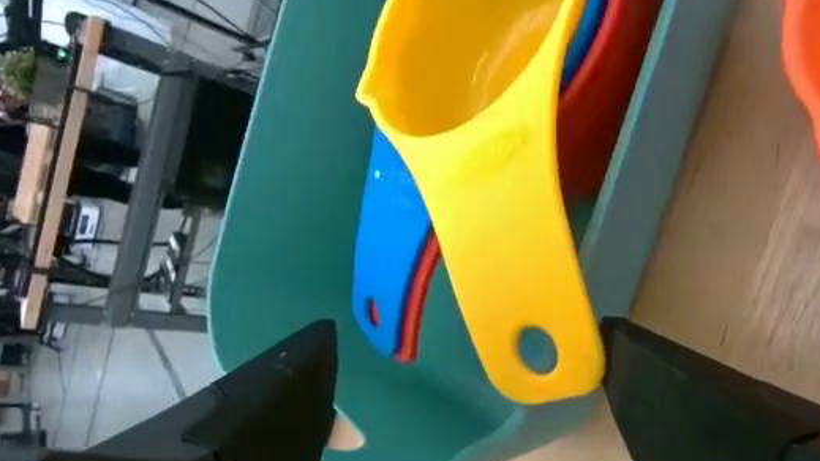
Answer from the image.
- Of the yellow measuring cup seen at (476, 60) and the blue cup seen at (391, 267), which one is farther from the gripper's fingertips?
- the yellow measuring cup
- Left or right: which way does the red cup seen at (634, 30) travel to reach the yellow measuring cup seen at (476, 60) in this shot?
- left
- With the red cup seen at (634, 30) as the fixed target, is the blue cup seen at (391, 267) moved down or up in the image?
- up
